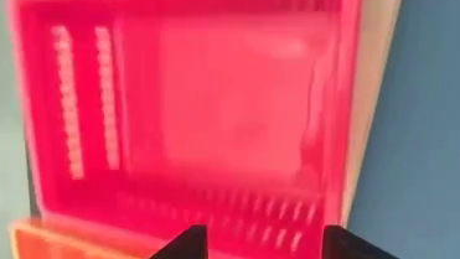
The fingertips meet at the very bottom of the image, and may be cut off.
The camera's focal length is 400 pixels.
* **end effector advance needed to reach the pink basket at (185, 113) (centimeters):** 14.0
* **Camera frame vertical offset sign from the gripper axis for the pink basket at (185, 113):** up
